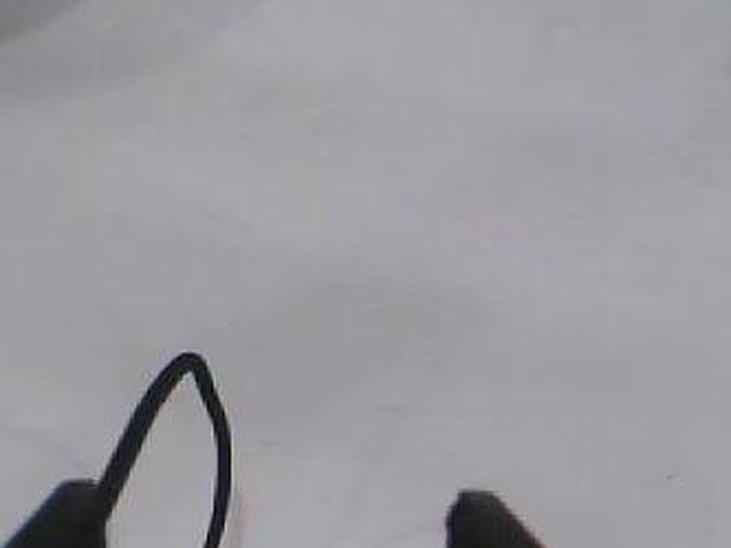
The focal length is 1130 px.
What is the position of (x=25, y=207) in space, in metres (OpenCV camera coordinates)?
(-0.097, -0.019, 0.317)

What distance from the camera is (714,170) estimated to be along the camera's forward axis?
0.344 meters

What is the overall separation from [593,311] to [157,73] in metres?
0.147

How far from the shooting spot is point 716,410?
311 millimetres

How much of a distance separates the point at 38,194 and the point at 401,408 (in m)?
0.120

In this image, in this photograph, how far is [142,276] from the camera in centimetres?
31.2

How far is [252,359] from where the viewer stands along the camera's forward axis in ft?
1.000

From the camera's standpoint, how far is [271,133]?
0.335 metres

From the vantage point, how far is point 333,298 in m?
0.315

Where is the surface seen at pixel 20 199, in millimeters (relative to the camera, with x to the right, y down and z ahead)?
(-99, -22, 318)

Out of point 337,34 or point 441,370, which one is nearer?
point 441,370

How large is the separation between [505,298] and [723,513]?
7.9 cm

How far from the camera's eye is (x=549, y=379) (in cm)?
31.1

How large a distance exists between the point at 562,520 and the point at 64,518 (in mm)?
208

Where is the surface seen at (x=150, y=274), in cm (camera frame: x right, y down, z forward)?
(-6.0, 0.0, 31.2)

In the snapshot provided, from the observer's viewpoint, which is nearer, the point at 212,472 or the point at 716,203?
the point at 212,472

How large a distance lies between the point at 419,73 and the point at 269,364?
0.106 m

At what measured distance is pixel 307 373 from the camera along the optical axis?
305mm

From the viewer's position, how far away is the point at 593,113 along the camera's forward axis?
0.349 meters

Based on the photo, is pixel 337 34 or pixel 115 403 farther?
pixel 337 34

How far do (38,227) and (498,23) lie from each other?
0.156 metres
